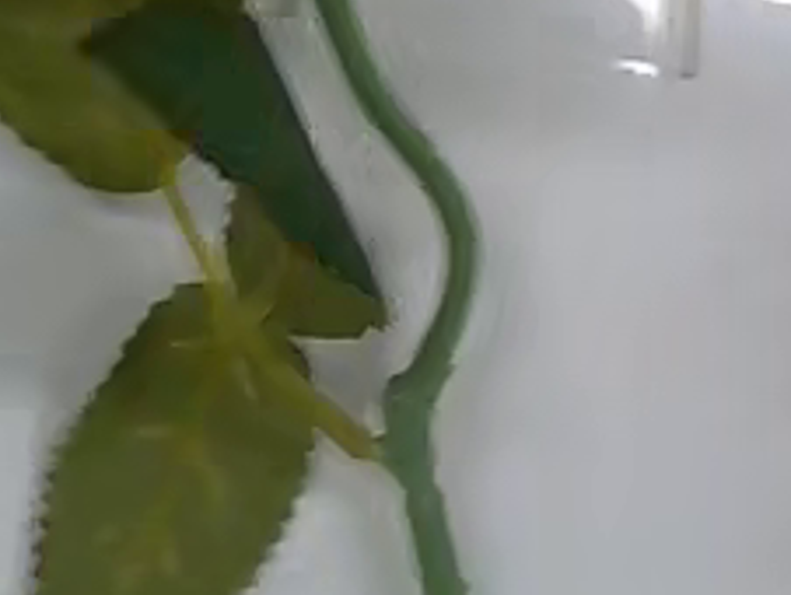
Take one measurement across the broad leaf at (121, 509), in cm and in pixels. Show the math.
Real span ≈ 3.0 cm
Endpoints: (52, 463), (244, 591)
Span in pixels = sqrt((244 - 52)^2 + (591 - 463)^2) = 231 px
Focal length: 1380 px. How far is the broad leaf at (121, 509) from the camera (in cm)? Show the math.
Depth = focal length * real span / span in pixels = 1380 * 3.0 / 231 = 17.9 cm
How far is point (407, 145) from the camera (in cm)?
19.8
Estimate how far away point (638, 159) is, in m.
0.211
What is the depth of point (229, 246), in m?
0.184
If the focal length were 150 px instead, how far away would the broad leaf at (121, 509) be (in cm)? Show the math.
Depth = focal length * real span / span in pixels = 150 * 3.0 / 231 = 1.9 cm
